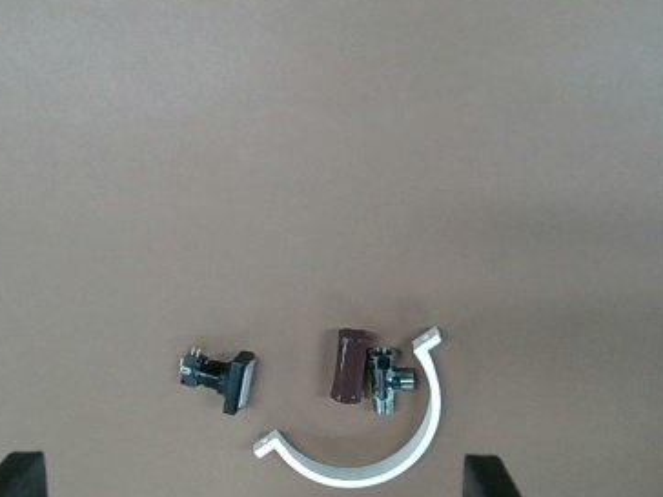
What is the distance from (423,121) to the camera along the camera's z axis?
610 millimetres

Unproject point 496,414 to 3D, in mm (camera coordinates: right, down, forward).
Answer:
(150, 151, 657)

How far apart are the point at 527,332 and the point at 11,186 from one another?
480mm

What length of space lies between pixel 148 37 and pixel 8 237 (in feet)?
0.725

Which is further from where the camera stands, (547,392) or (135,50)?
(547,392)

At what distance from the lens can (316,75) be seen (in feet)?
1.974

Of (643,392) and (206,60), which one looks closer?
(206,60)

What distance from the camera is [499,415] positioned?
25.90 inches

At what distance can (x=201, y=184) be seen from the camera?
0.618 meters

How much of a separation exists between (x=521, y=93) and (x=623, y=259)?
173 millimetres

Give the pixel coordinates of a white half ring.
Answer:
[390, 470]

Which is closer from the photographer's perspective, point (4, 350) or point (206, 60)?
point (206, 60)

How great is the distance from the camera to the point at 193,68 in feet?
1.966

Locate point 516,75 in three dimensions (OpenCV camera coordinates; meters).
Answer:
(0.157, -0.147, 0.603)

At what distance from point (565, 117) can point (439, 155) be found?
0.365 feet

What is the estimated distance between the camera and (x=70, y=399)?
65.3cm

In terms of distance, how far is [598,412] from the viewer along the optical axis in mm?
658

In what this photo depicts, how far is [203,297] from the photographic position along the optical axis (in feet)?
2.087
